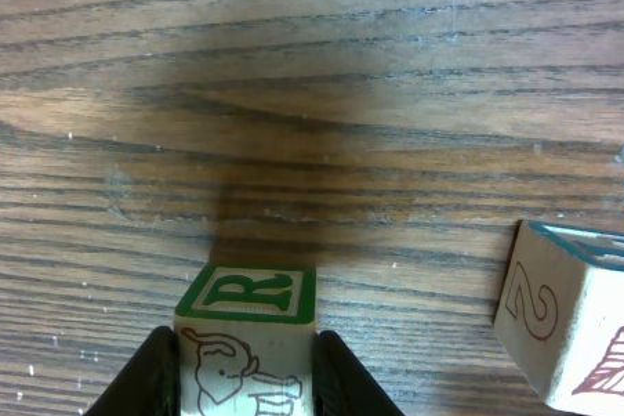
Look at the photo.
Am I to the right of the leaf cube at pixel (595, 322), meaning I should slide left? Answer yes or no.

no

